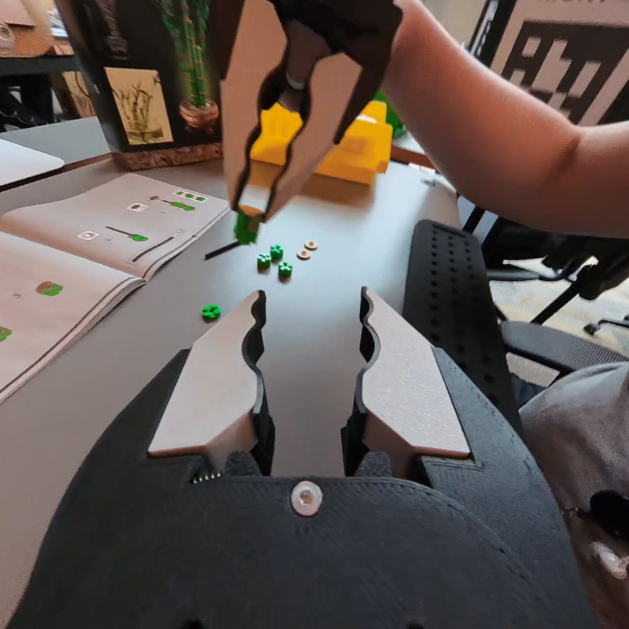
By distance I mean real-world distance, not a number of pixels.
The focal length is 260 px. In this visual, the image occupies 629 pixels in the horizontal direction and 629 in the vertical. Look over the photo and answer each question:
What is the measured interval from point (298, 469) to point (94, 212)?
36.9 centimetres

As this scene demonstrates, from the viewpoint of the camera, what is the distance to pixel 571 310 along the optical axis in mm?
1589

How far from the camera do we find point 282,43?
0.14 m

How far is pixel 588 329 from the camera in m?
1.45

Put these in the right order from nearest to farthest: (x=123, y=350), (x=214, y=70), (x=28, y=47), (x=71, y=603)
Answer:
(x=71, y=603) → (x=123, y=350) → (x=28, y=47) → (x=214, y=70)

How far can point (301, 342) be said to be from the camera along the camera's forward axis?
0.792ft

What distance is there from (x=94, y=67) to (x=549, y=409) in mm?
658

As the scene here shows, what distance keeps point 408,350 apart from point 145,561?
0.267ft

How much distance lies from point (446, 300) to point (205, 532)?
0.954 feet

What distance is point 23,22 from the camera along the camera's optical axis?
11.63 inches

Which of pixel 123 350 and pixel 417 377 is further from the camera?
pixel 123 350

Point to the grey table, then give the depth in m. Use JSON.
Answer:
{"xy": [306, 340], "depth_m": 0.243}

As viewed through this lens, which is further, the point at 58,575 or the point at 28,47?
the point at 28,47

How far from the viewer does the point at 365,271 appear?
331 millimetres

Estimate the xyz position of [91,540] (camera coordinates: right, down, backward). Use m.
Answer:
(-0.041, 0.041, -0.048)

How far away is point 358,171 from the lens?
50.5 centimetres

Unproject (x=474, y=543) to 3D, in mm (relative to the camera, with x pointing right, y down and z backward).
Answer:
(27, 39, -44)

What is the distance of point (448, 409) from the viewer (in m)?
0.07
